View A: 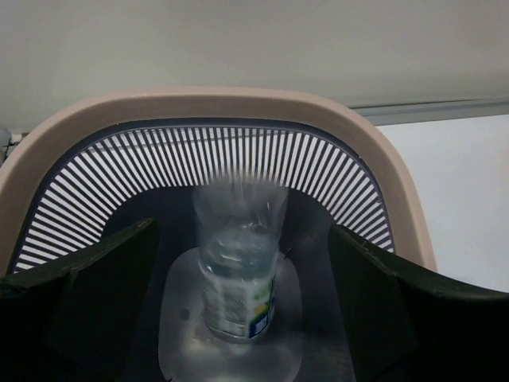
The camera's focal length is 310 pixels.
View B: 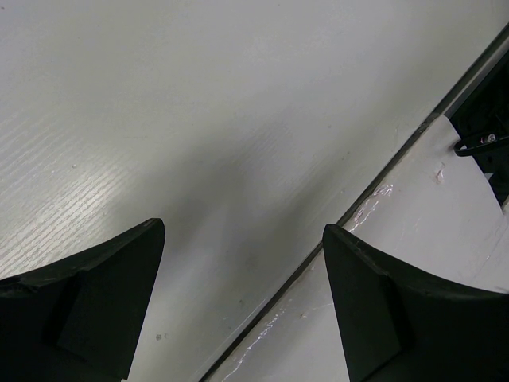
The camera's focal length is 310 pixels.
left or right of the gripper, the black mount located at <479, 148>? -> right
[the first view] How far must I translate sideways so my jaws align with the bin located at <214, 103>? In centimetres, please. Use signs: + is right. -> -2.2
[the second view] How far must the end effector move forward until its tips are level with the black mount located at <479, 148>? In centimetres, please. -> 12.7
